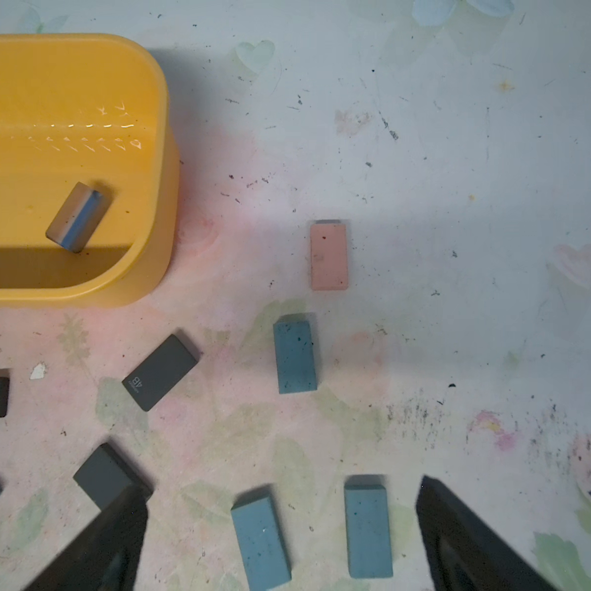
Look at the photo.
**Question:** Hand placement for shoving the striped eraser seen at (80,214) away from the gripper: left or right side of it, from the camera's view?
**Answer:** right

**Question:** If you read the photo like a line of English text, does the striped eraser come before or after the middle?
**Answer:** before

